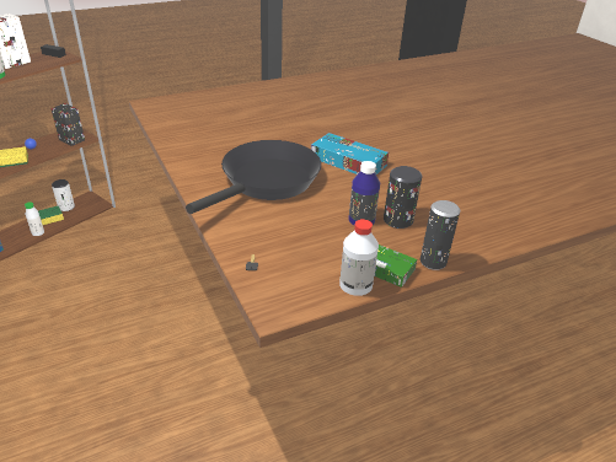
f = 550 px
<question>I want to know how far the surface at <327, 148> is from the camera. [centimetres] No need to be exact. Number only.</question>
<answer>141</answer>
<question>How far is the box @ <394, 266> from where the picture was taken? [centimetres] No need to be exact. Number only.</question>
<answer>106</answer>
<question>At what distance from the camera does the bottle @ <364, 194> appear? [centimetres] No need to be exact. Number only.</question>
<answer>115</answer>
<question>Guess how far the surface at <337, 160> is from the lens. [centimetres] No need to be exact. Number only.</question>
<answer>140</answer>
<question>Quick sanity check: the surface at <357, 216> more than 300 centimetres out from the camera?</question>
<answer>no</answer>
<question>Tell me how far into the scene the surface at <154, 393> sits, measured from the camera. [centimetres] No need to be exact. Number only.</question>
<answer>156</answer>
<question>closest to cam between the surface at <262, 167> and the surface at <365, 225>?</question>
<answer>surface at <365, 225></answer>
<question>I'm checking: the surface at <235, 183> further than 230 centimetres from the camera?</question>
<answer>no</answer>
